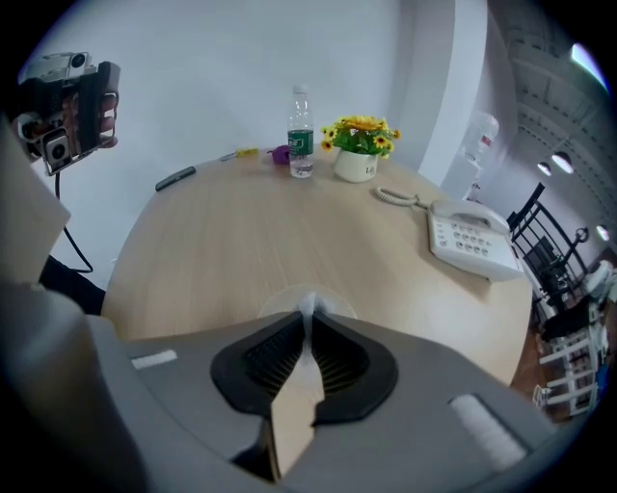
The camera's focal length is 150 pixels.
From where the picture was taken, pixel column 196, row 225 is about 0.256 meters away.
Pixel column 299, row 270 appears at a camera distance of 0.200 meters.
The direct distance between pixel column 324, row 116 and pixel column 290, row 224 works out to 0.670 meters.
From the viewpoint of this photo, pixel column 321, row 108 is 0.538 meters away.
